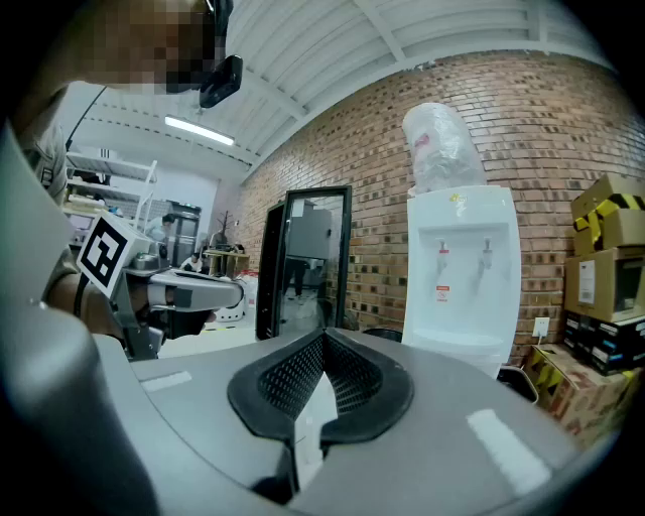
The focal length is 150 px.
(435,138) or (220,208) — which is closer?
(435,138)

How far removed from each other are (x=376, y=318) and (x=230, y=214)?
3617 mm

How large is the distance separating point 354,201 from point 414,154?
0.571 meters

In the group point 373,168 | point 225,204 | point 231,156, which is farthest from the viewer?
point 225,204

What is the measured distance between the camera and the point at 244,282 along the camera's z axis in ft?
5.116

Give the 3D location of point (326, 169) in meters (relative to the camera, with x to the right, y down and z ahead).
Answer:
(0.013, -0.766, 1.258)

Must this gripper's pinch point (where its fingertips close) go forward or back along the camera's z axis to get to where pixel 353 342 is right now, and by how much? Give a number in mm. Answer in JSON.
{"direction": "back", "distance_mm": 20}

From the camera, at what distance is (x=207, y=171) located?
2796mm

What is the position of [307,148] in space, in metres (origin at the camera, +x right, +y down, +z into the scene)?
(-0.188, -1.200, 1.502)

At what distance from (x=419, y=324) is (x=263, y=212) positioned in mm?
2150

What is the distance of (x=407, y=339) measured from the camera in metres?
0.360

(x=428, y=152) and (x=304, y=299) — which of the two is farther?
(x=304, y=299)

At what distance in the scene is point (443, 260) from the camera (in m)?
0.349

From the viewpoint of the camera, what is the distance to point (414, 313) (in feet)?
1.191

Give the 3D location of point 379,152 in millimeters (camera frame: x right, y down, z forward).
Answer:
(386, -723, 920)

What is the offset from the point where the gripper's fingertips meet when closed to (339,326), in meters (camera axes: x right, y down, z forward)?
(0.073, 0.268, 0.543)

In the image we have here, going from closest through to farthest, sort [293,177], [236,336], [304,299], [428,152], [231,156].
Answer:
[428,152] < [304,299] < [236,336] < [293,177] < [231,156]

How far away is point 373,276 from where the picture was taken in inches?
34.63

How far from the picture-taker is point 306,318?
766 mm

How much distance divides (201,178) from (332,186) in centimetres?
438.0

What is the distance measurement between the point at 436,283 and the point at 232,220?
372.2 cm

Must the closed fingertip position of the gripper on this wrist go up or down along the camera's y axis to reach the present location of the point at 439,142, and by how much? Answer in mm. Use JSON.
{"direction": "up", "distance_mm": 425}

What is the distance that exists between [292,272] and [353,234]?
481 mm

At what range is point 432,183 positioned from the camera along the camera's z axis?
1.286 feet

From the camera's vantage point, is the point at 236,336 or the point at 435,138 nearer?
the point at 435,138

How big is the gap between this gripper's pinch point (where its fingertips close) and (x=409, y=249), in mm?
384

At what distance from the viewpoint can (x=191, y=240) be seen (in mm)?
3286
